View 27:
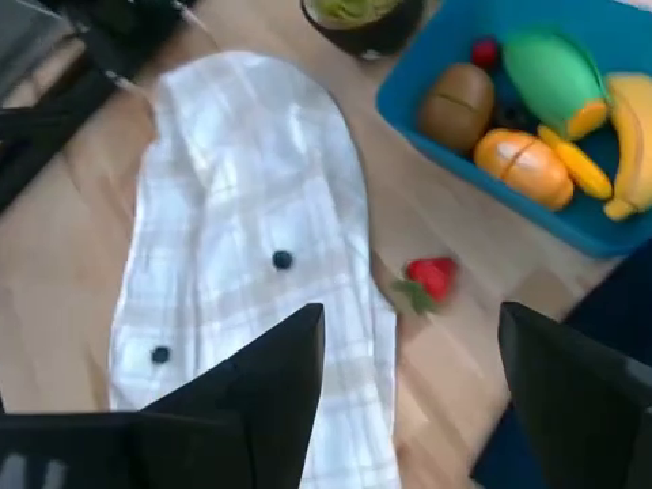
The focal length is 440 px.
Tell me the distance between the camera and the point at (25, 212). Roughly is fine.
57 centimeters.

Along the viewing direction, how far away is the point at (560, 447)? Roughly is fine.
7 centimeters.

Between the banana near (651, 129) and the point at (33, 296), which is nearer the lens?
The banana near (651, 129).

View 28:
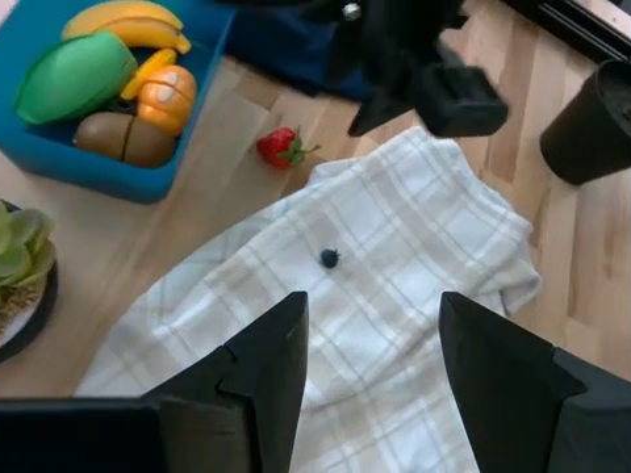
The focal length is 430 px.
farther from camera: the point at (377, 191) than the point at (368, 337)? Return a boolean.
True

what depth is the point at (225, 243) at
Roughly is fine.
33 centimeters.

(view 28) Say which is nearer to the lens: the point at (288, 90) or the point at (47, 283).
The point at (47, 283).

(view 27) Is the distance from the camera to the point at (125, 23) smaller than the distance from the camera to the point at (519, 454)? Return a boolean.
False

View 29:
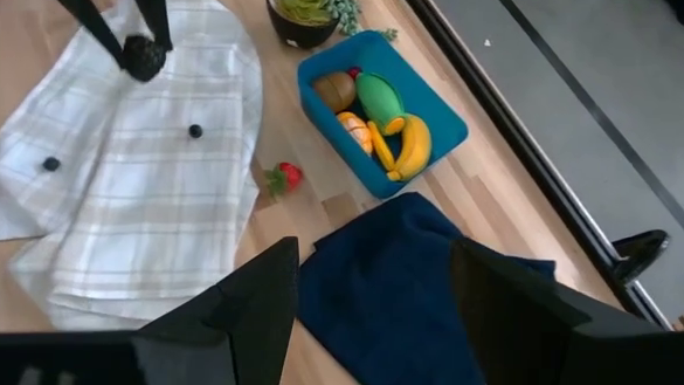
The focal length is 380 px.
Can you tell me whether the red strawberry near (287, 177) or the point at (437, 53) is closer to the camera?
The red strawberry near (287, 177).

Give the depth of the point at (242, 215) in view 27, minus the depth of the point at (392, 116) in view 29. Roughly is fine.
-8 centimeters.

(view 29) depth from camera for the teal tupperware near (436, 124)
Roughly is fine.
47 centimeters.

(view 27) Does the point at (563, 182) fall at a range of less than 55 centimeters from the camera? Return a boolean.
True

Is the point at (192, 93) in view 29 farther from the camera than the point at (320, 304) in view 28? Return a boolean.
True

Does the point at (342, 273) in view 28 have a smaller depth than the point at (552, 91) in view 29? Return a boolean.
True

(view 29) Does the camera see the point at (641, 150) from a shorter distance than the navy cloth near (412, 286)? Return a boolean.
False

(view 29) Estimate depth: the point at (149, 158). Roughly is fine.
41 centimeters.

